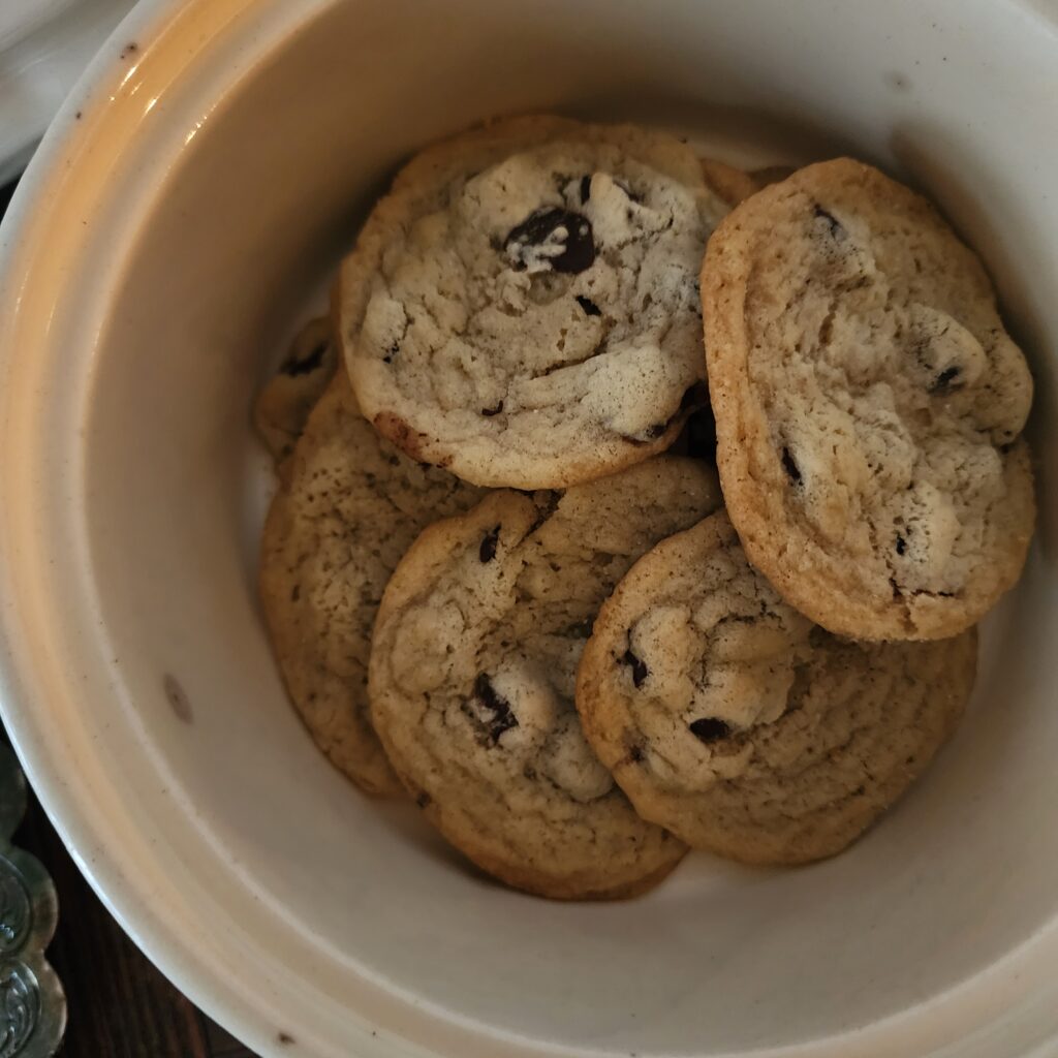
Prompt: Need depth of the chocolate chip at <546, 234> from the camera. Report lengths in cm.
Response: I'd estimate 27.2 cm.

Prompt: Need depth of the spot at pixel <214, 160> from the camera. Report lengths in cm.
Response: I'd estimate 25.4 cm.

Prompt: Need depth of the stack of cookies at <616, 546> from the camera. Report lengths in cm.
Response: I'd estimate 27.3 cm.

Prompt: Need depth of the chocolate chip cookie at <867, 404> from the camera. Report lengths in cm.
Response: I'd estimate 26.2 cm.

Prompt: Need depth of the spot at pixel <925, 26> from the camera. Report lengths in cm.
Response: I'd estimate 24.8 cm.

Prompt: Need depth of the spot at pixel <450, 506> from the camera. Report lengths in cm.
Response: I'd estimate 28.5 cm.

